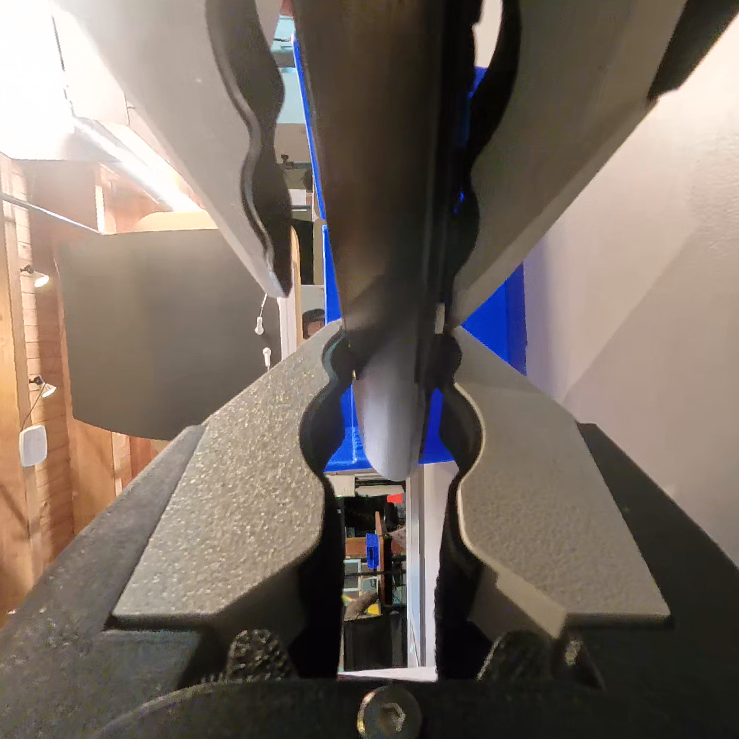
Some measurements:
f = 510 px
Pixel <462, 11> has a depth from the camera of 6.5 cm.
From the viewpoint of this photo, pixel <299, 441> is 9.0 cm away.
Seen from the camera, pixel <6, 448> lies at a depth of 339.0 cm.
